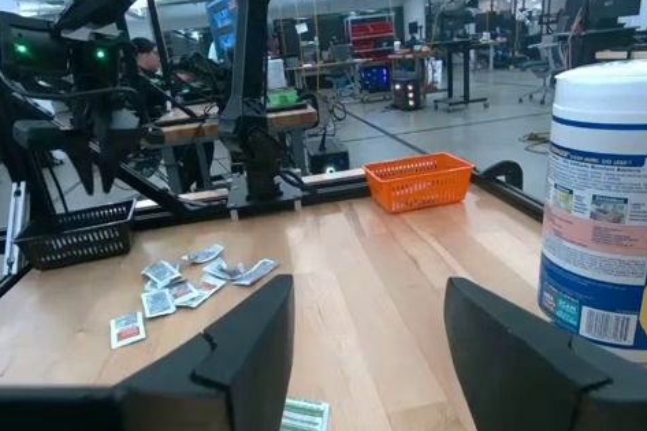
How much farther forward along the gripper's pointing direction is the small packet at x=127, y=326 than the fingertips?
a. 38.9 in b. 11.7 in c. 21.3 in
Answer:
b.
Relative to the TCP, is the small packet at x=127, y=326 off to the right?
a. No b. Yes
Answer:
a.
